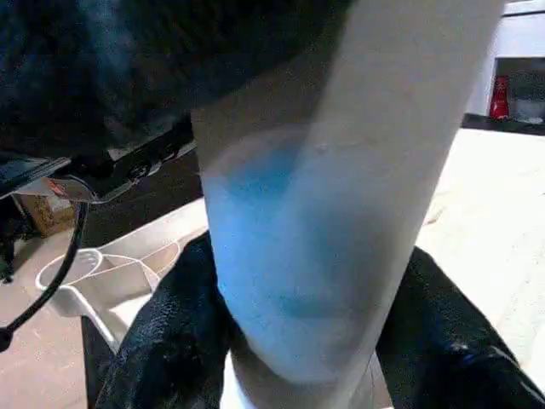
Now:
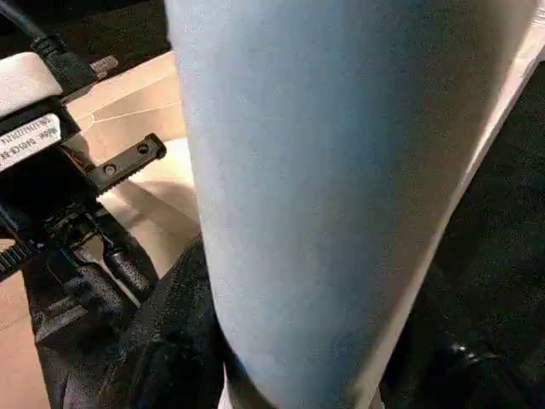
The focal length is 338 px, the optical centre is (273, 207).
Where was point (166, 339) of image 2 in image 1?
on the gripper
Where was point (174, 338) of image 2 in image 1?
on the gripper
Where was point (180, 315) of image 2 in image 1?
on the gripper
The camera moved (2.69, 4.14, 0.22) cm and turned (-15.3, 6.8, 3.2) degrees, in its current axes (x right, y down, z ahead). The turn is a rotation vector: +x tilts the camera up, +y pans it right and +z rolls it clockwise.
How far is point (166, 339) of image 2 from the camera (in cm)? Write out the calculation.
In image 1: it moves with the camera, so can't triangulate
Depth ≈ 6.4 cm
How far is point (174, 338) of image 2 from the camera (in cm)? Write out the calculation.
In image 1: it moves with the camera, so can't triangulate
Depth ≈ 6.5 cm
